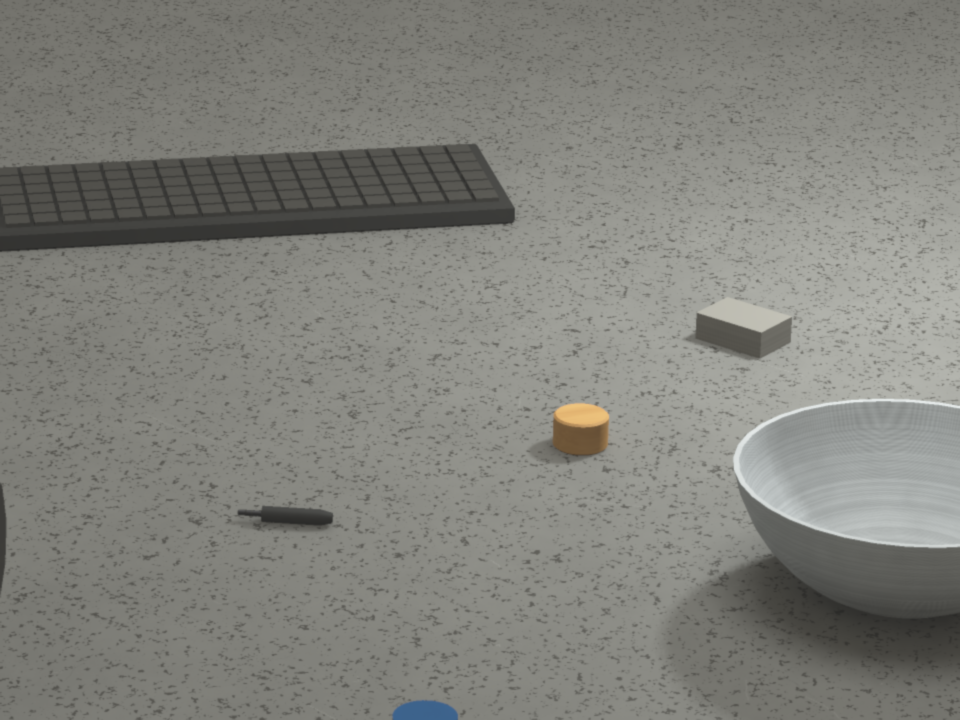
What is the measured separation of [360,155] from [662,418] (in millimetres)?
456

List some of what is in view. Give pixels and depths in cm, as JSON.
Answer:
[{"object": "block", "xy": [743, 327], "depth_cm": 225.9}, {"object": "plug", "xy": [290, 515], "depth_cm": 201.9}]

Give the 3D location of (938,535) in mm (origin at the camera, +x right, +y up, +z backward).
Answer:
(258, -99, -2010)

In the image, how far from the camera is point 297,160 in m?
2.529

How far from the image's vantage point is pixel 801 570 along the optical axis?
1.910 metres

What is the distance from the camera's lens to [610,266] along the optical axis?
239.9cm

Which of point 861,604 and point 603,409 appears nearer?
point 861,604

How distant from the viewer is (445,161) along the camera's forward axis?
2532mm

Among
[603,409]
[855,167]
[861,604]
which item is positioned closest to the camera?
[861,604]

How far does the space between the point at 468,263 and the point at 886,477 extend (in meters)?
0.460

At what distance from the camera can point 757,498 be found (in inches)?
75.05

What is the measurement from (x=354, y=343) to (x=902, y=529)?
1.378 ft

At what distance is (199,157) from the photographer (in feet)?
8.300

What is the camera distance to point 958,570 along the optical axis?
1868 millimetres

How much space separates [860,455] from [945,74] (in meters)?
0.820

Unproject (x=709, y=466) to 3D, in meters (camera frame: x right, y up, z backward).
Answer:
(0.136, -0.063, -2.107)

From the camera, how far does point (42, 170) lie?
2.499m
